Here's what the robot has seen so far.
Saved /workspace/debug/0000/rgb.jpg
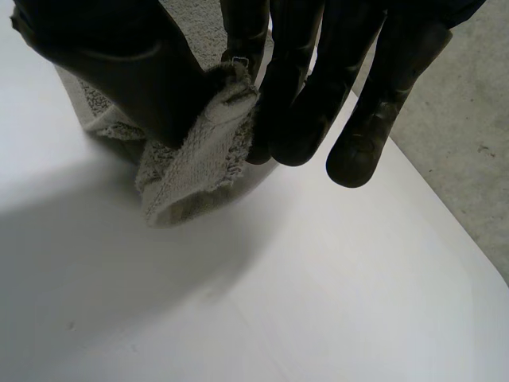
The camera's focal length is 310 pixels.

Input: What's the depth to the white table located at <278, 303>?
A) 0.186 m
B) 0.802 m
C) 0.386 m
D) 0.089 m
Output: A
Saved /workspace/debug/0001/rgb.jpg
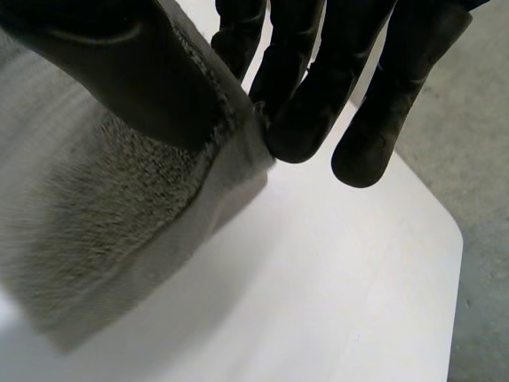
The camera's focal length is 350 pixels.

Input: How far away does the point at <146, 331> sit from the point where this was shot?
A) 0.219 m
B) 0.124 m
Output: A
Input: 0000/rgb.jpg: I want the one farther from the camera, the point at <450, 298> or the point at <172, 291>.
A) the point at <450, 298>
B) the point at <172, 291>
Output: A
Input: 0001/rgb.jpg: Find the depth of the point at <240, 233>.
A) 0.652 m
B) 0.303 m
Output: B
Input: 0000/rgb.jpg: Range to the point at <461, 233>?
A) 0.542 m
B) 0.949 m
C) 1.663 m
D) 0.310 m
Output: A
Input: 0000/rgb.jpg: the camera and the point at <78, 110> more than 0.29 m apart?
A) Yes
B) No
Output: B
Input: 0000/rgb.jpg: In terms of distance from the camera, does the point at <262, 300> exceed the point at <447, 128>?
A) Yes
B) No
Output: B
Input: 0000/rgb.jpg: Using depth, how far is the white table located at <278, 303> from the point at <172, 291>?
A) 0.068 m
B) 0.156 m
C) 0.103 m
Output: A
